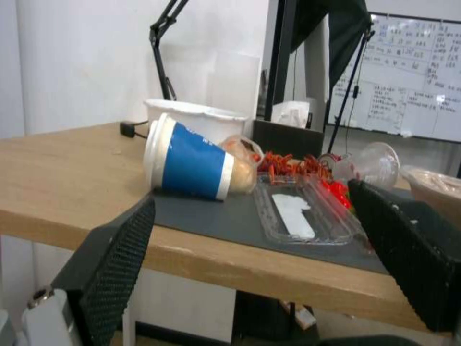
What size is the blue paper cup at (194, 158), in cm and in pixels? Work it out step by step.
Physical size ≈ 12.3 cm
Endpoints: (145, 148), (232, 166)
Apparent size = √((232 - 145)² + (166 - 148)²) = 89 px
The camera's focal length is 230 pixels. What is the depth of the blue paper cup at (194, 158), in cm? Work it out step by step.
Depth = focal length · physical size / apparent size = 230 · 12.3 / 89 = 31.8 cm
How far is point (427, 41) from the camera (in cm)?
226.0
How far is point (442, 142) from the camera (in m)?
2.493
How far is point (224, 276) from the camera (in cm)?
23.4
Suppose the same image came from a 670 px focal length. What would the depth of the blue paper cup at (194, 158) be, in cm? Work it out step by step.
Depth = focal length · physical size / apparent size = 670 · 12.3 / 89 = 92.6 cm
